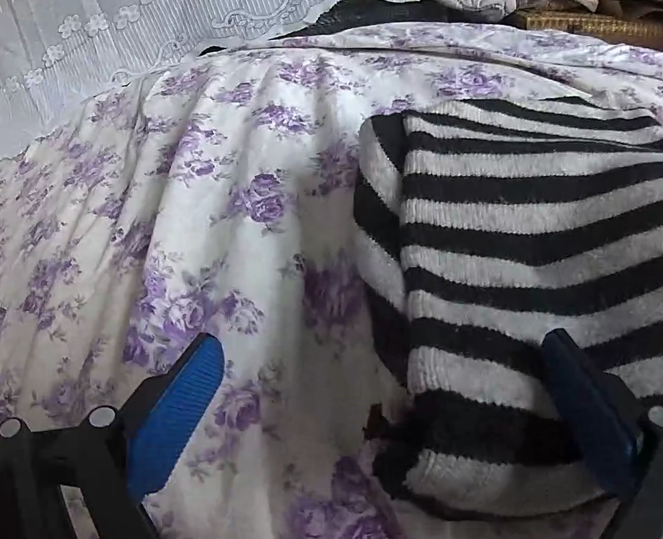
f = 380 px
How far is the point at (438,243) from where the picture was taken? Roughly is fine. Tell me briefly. It's 0.14 m away.
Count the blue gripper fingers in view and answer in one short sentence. There are two blue gripper fingers in view.
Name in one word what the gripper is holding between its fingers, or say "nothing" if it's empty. Nothing
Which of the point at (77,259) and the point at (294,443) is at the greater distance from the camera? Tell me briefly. The point at (77,259), it's more distant.
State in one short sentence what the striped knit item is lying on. The striped knit item is lying on a white fabric with purple flowers.
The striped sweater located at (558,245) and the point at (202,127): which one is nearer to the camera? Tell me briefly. Should be the striped sweater located at (558,245).
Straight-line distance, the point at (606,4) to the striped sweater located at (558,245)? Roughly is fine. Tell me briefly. Around 0.60 m, point to point.
